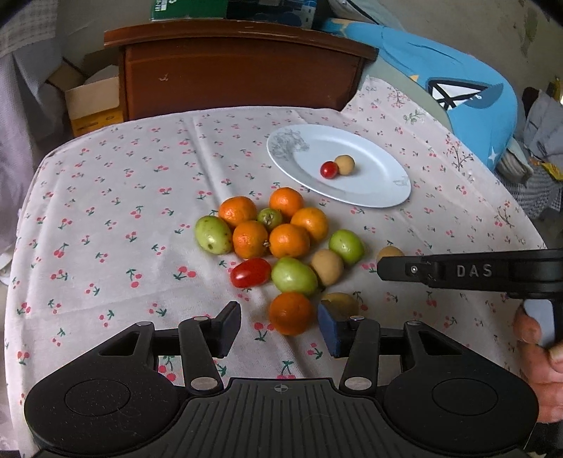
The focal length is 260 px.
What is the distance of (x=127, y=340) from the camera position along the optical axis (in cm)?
7.9

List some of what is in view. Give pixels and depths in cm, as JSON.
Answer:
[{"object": "blue cushion", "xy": [457, 88], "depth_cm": 28.9}, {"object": "white plate", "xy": [380, 183], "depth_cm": 33.1}, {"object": "tan fruit", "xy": [345, 164], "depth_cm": 31.1}, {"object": "cardboard box", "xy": [92, 102], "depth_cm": 37.3}, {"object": "brown wooden cabinet", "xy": [239, 74], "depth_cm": 37.5}, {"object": "orange", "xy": [290, 313], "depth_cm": 16.6}]

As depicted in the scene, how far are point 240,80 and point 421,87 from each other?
316 mm

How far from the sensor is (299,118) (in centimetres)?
43.7

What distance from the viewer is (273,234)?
0.208 metres

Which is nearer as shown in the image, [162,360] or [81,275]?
[162,360]

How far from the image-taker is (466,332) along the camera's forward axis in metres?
0.193

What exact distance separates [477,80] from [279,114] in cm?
34.8

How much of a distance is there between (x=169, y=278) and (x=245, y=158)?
0.191 metres

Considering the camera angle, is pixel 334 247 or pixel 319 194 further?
pixel 319 194

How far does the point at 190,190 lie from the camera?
0.265 m

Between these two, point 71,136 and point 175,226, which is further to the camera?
point 71,136

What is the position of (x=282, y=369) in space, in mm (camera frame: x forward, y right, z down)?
(160, 0, 83)

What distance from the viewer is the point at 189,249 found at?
212 millimetres

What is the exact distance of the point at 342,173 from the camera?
12.50 inches

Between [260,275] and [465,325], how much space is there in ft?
0.658

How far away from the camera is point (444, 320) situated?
0.201 meters

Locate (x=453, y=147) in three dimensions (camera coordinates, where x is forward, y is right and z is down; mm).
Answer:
(332, 271, -151)
